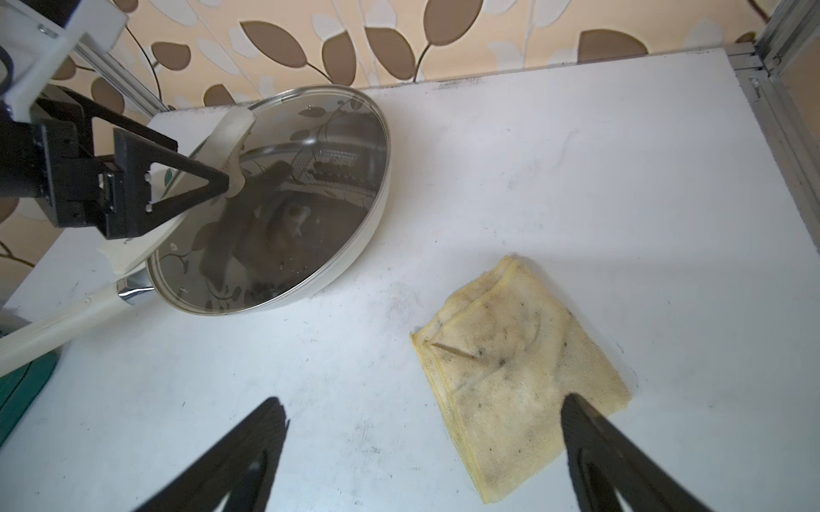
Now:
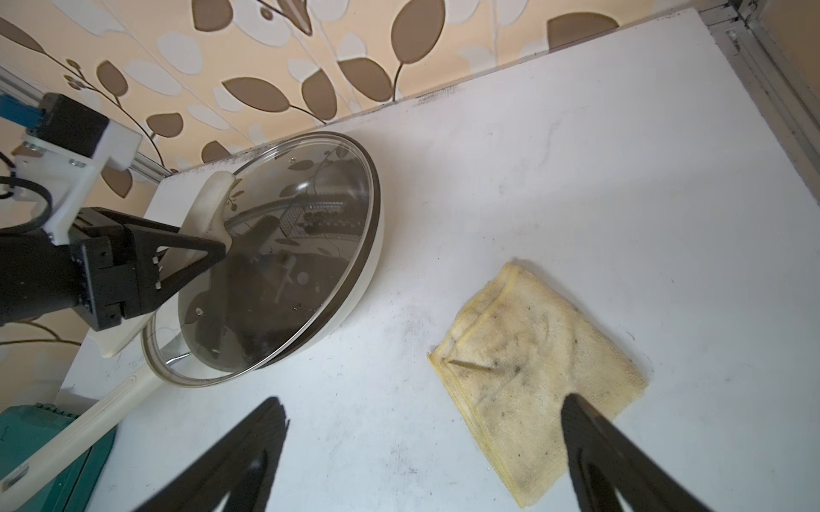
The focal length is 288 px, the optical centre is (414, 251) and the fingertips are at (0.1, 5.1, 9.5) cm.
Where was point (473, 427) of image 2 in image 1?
[447, 414]
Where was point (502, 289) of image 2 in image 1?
[498, 280]
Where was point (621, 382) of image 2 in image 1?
[606, 390]
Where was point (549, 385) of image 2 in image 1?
[532, 383]
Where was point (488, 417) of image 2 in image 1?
[464, 406]
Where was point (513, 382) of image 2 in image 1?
[495, 375]
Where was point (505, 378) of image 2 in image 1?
[488, 369]
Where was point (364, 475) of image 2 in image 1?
[323, 446]
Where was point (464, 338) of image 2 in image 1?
[451, 323]
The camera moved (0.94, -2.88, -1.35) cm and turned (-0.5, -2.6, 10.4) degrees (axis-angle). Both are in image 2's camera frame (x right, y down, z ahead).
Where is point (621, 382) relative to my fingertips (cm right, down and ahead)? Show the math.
Match in image 1: (606, 390)
Lens distortion: small
With the camera's turn undone = (606, 390) rotated by (0.5, 2.6, -10.4) degrees = (647, 352)
Shift in y = 352 - 382 = -30 px
Pixels from centre = 352 - 251 = 101 px
Depth = (focal length * move down - pixels from centre * move ahead) / shift = (288 * (-2.88) - 101 * (-1.35)) / (-30) = (-829.44 - (-136.35)) / (-30) = -693.09 / (-30) = 23.1 cm
Right of the camera ~ 16.7 cm
Down from the camera ~ 9.8 cm
From the fingertips = (right, down, depth) - fingertips = (16.7, 9.8, 23.1) - (0.1, 5.1, 9.5) = (16.6, 4.7, 13.6) cm
If I closed now, would that point be between the fingertips? no
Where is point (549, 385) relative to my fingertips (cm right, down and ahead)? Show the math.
Match in image 1: (532, 383)
Lens distortion: small
With the camera's turn undone = (532, 383) rotated by (0.5, 2.6, -10.4) degrees = (569, 358)
Shift in y = 358 - 385 = -27 px
Pixels from centre = 358 - 251 = 107 px
Depth = (focal length * move down - pixels from centre * move ahead) / shift = (288 * (-2.88) - 107 * (-1.35)) / (-27) = (-829.44 - (-144.45)) / (-27) = -684.99 / (-27) = 25.4 cm
Right of the camera ~ 12.0 cm
Down from the camera ~ 11.0 cm
From the fingertips = (right, down, depth) - fingertips = (12.0, 11.0, 25.4) - (0.1, 5.1, 9.5) = (11.9, 5.9, 15.9) cm
If I closed now, would that point be between the fingertips? no
